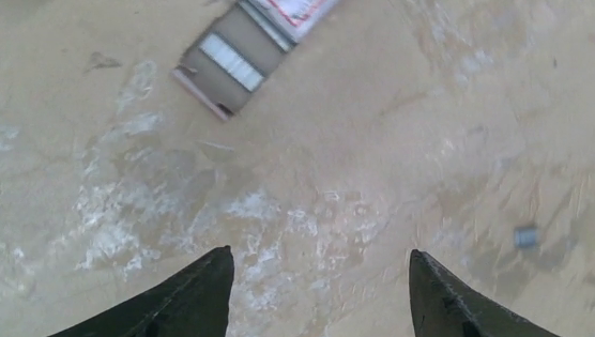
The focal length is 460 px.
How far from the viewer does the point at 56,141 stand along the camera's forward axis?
0.249 m

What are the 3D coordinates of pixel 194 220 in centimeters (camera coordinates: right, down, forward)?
(-5.7, 3.0, 26.3)

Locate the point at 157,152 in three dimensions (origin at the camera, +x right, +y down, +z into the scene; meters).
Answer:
(-0.074, -0.008, 0.257)

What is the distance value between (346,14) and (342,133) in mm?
68

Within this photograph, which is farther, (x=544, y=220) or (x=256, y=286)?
(x=544, y=220)

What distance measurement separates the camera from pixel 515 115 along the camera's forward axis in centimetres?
29.0

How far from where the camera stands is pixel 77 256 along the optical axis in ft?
0.839

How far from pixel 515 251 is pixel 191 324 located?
0.861 feet

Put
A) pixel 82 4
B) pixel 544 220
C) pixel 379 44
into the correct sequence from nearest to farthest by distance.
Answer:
pixel 82 4, pixel 379 44, pixel 544 220

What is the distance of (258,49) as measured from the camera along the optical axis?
0.847 feet

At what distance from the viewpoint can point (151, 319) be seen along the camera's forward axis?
0.089 meters

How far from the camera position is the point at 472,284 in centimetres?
29.7

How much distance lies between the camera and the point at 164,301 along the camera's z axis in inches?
3.87

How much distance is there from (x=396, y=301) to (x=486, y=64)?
162 millimetres

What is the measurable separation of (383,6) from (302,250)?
6.00 inches

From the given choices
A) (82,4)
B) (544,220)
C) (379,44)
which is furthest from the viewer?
(544,220)

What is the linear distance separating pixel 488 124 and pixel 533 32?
67mm

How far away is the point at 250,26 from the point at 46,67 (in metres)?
0.105

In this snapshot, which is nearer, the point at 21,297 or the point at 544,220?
the point at 21,297

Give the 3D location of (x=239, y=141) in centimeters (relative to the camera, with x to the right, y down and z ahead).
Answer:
(-3.2, -1.5, 26.4)

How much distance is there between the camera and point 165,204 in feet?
0.854

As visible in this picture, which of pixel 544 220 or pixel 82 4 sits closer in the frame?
pixel 82 4

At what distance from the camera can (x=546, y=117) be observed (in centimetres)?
29.4
